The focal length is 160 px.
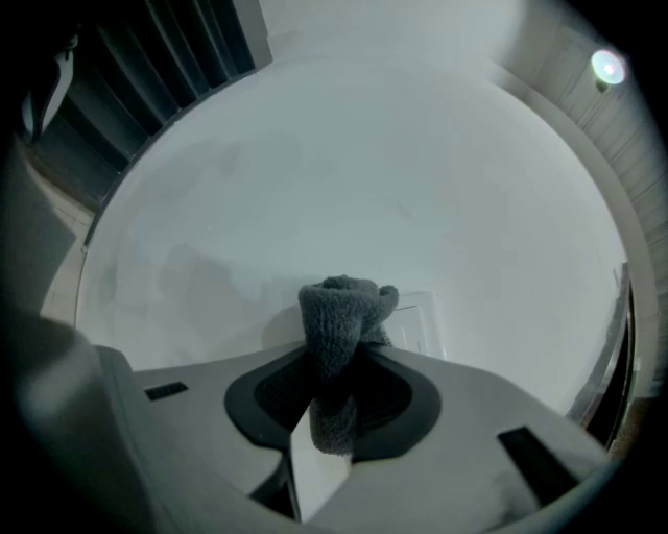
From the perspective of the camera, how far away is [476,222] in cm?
13.8

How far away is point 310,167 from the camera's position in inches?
7.17

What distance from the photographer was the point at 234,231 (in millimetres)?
163

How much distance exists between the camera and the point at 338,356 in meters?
0.078

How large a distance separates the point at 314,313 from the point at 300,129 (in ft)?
0.950

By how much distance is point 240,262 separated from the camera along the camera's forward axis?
14.9 centimetres

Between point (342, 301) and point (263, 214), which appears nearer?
point (342, 301)

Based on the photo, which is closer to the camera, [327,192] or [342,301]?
[342,301]

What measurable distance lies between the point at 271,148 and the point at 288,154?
1.72 inches

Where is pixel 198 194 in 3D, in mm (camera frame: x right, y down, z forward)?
(-225, -108, 198)

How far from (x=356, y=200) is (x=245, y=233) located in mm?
126

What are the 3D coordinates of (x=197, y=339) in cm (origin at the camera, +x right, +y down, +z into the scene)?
(-14.9, 8.6, 12.6)

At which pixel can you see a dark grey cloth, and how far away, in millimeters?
(340,309), 81 millimeters

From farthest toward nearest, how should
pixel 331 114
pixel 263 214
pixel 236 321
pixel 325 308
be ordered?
pixel 331 114 → pixel 263 214 → pixel 236 321 → pixel 325 308

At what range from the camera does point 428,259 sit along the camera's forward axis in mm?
132

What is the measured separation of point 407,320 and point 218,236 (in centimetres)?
22.0

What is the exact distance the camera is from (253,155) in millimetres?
209

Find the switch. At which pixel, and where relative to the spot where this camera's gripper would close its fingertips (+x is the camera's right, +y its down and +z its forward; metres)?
(420, 319), offset (0.077, -0.004, 0.010)

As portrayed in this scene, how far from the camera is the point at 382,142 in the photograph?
18.7cm
